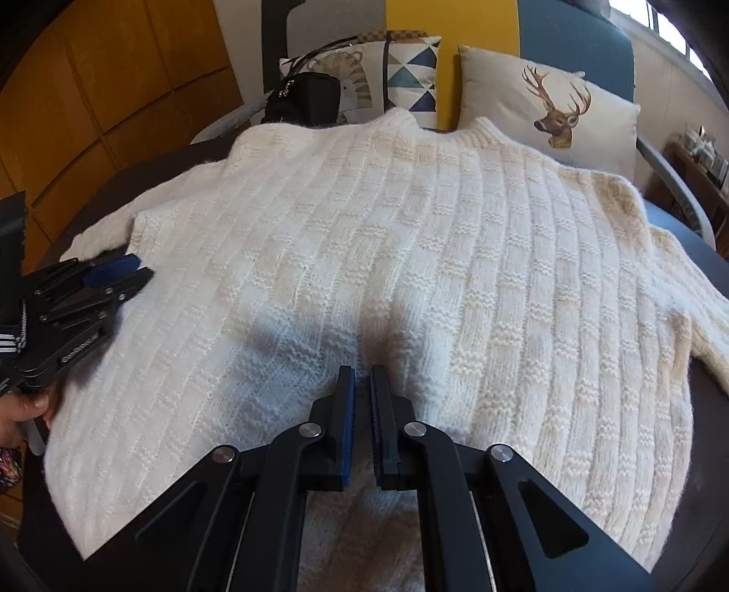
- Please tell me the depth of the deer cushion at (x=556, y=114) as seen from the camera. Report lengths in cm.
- About 40.1 cm from the camera.
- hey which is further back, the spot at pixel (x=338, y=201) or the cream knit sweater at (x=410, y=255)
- The farther one is the spot at pixel (x=338, y=201).
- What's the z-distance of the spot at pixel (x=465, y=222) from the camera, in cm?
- Approximately 17.0 cm.
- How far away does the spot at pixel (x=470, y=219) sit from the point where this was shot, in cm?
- 17.1 cm or so.
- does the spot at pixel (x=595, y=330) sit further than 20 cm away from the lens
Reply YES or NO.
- NO.
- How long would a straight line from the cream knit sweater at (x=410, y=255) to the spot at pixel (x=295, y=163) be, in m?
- I'd say 0.163 m.
